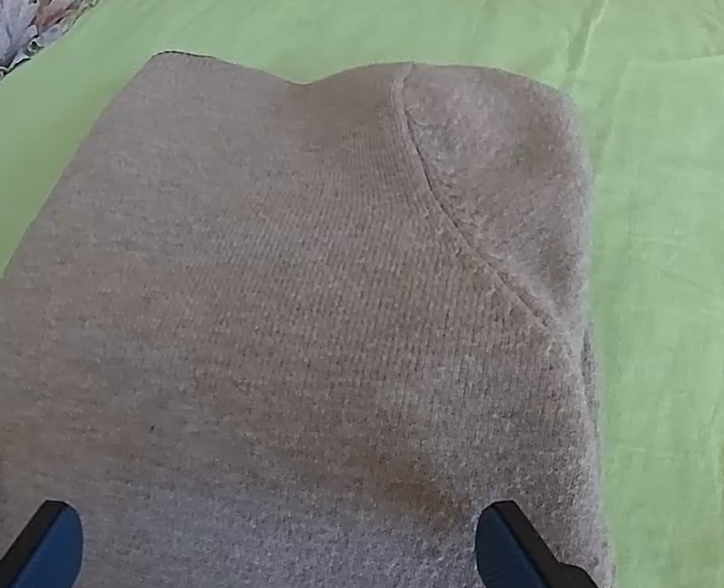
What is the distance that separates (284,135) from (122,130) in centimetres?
7.6

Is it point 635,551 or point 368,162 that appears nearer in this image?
point 635,551

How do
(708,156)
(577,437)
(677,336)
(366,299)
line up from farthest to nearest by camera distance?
(708,156)
(677,336)
(366,299)
(577,437)

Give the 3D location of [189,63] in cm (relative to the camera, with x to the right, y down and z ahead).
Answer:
(-8.8, -12.6, 27.9)

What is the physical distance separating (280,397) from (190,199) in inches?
3.60

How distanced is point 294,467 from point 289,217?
8.6cm

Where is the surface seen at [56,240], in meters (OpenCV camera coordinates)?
(-0.114, -0.023, 0.194)

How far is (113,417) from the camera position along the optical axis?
0.152 m

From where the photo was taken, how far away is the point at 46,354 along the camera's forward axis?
0.540 feet

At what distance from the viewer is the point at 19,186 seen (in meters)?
0.341

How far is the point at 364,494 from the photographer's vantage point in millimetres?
136

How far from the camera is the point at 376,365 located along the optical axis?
0.152 metres

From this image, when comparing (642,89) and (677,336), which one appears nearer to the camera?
(677,336)

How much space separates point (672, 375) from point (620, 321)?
29 millimetres

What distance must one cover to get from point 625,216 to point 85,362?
22.4 centimetres

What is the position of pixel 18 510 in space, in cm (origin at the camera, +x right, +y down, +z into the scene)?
(-10.1, 6.3, 13.8)

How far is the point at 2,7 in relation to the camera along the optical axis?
16.73 inches

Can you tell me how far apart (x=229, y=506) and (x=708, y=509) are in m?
0.156

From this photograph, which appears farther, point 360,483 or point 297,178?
point 297,178

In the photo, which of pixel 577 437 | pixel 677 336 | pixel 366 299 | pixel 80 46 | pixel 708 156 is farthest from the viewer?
pixel 80 46

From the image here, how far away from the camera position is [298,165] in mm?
210

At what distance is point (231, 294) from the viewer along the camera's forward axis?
173 millimetres

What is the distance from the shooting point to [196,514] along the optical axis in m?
0.138
